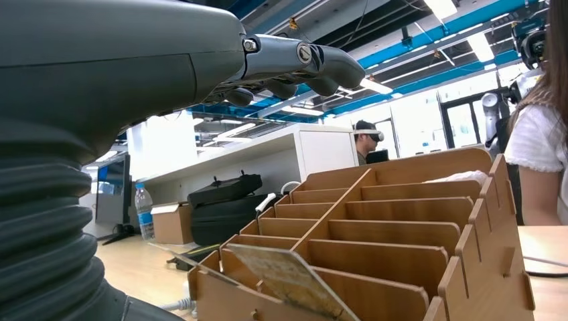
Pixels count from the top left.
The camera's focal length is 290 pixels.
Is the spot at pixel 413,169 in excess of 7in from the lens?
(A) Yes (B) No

(A)

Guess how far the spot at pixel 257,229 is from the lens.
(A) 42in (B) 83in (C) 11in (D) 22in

(C)

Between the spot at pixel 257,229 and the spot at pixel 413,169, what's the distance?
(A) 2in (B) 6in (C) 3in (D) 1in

(B)

